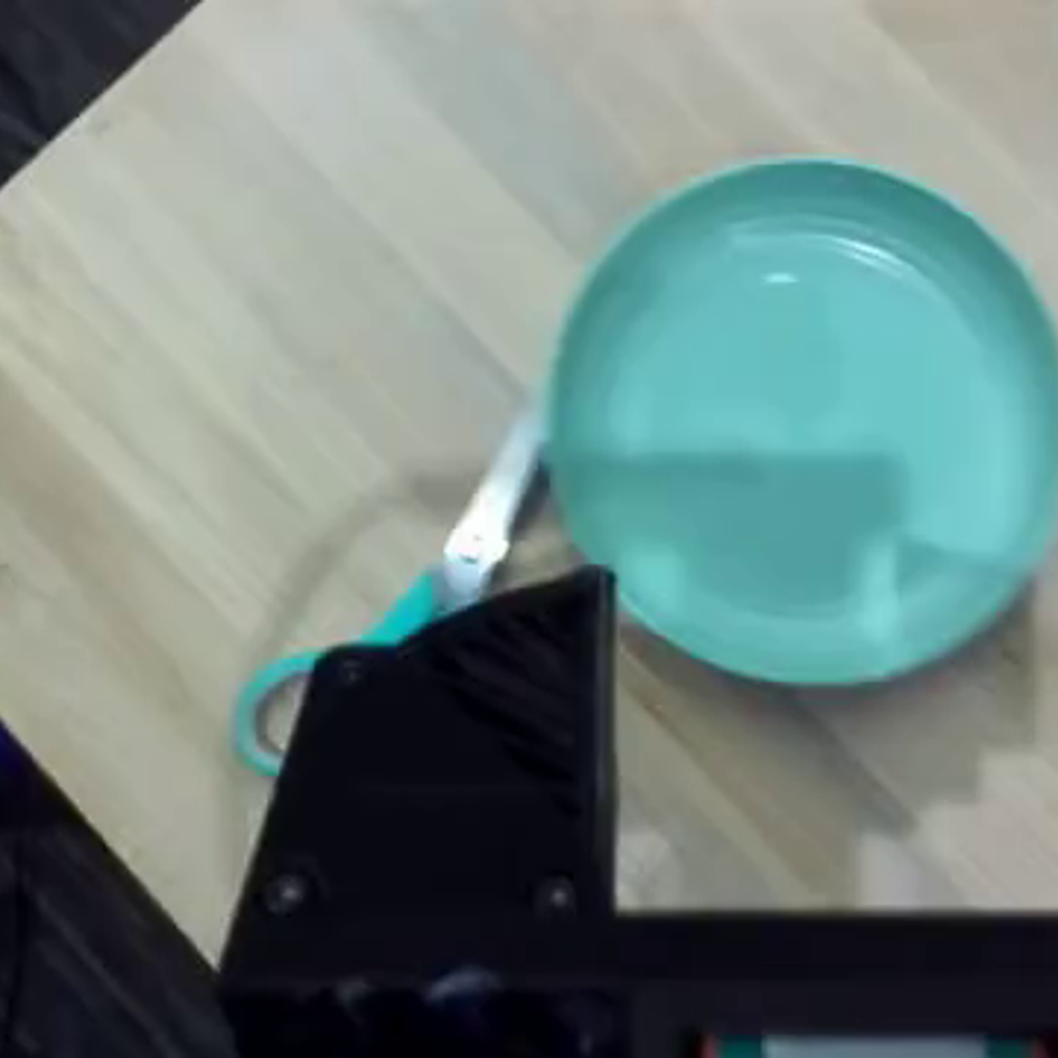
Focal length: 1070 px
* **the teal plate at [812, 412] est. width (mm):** 181
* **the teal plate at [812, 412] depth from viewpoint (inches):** 15
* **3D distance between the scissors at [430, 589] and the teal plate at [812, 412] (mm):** 152
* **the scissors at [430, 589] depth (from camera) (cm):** 38
